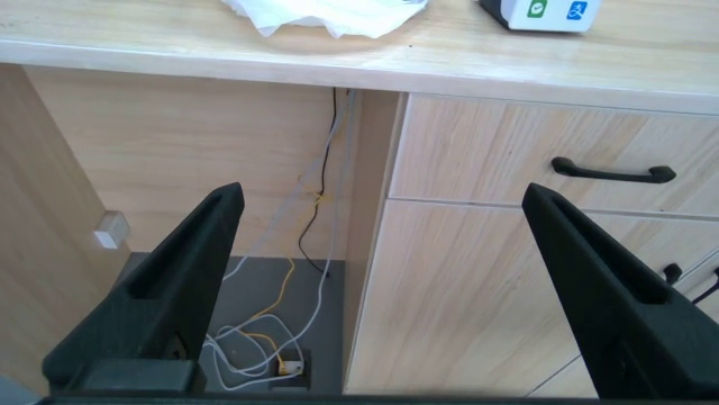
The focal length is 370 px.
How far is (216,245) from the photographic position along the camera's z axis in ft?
0.35

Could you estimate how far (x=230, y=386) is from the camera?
0.99m

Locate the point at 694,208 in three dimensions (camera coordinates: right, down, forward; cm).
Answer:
(42.9, -0.3, 45.7)

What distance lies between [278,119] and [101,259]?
67.8cm

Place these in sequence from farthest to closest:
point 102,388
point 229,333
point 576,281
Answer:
point 229,333 → point 576,281 → point 102,388

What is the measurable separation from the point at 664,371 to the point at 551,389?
39.48 inches

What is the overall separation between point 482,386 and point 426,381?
0.14 m

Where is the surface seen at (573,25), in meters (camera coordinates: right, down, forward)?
(0.217, -0.183, 0.359)

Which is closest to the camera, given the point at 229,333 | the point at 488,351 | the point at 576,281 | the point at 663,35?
the point at 576,281

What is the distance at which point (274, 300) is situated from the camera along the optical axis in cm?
113.5

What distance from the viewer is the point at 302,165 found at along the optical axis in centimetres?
95.2

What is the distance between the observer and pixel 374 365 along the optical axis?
0.74 m

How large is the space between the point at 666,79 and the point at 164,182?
41.37 inches

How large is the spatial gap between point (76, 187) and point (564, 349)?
1199 millimetres

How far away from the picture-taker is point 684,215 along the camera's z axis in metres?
0.47

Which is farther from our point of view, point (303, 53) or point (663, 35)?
point (663, 35)

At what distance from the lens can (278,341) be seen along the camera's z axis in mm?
1066

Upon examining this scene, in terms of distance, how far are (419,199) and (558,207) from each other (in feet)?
1.06

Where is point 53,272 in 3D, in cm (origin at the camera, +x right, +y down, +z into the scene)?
(-72.3, 14.9, 88.4)

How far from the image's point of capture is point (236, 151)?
92.0cm

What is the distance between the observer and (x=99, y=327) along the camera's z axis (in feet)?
0.24

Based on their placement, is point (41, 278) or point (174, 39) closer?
point (174, 39)
